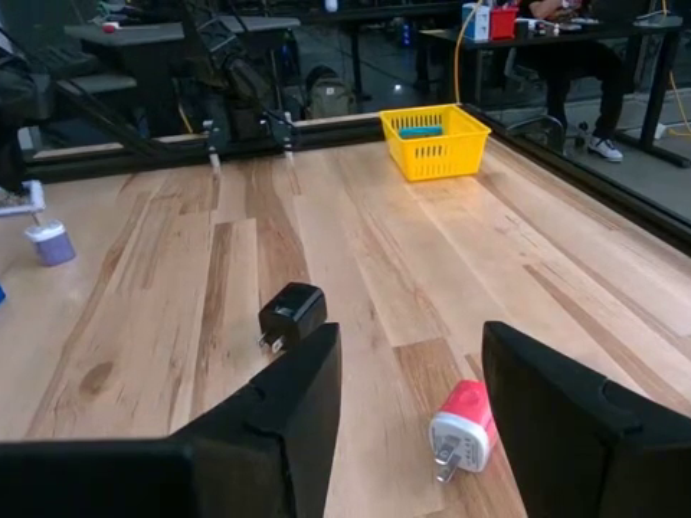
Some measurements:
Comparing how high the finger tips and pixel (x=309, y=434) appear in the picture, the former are higher.
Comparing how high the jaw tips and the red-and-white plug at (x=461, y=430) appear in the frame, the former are higher.
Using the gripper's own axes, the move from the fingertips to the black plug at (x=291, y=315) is 6.6 cm to the left, 8.7 cm down and 18.0 cm forward.
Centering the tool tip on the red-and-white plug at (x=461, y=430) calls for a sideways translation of 3.1 cm to the right.
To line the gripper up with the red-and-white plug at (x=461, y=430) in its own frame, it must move 9.8 cm down.
